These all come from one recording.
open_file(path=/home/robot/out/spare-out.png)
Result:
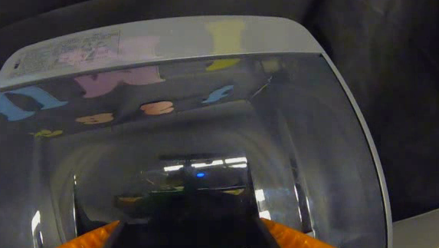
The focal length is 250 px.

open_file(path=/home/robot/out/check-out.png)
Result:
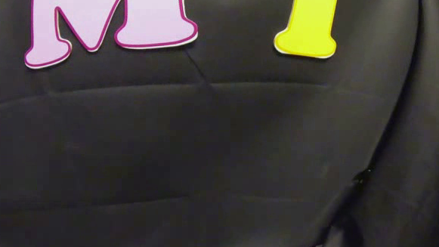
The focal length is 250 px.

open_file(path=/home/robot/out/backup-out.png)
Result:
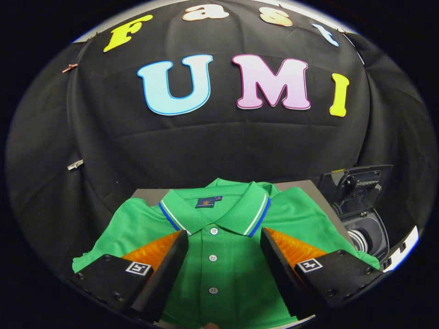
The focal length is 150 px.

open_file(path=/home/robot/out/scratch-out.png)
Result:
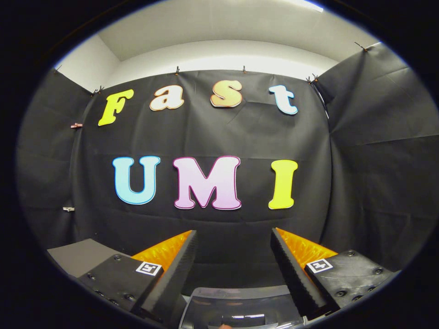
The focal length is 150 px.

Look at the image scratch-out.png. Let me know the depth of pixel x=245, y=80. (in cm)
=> That's 88.2 centimeters.
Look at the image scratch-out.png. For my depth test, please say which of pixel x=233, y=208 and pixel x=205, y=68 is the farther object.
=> Pixel x=205, y=68, I'd say.
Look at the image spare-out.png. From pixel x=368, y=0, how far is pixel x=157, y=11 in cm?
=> Best guess: 60.8 centimeters.
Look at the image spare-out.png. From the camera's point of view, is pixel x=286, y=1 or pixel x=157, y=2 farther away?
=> Pixel x=286, y=1 is farther.
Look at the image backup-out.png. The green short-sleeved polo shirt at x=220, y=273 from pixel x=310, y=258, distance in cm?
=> Roughly 9.4 centimeters.
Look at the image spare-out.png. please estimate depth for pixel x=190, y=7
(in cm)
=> About 63.3 centimeters.
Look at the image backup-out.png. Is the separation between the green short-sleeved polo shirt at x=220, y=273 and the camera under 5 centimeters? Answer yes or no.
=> No.
